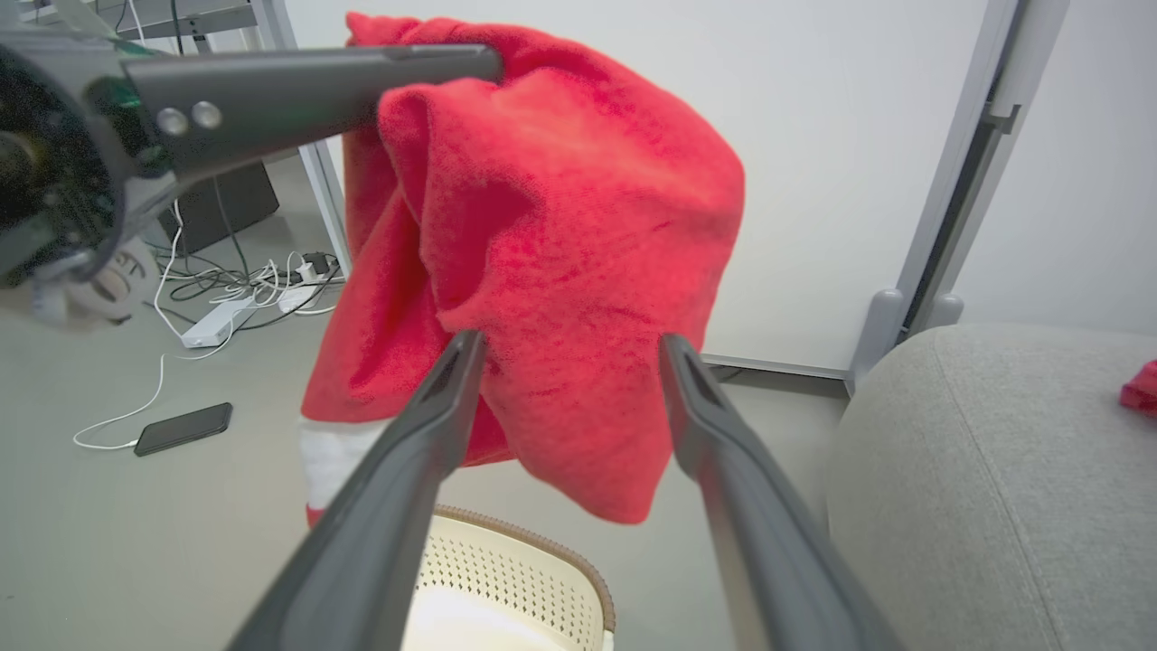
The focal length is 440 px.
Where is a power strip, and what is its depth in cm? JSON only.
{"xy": [206, 335], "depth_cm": 106.4}
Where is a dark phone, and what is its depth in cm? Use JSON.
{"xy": [202, 423], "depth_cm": 82.6}
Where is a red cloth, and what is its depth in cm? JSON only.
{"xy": [544, 188], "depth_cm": 9.4}
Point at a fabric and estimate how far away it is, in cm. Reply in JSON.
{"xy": [994, 467], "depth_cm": 27.4}
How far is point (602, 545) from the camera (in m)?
0.593
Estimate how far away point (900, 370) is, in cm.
40.2
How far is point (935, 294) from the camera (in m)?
0.627
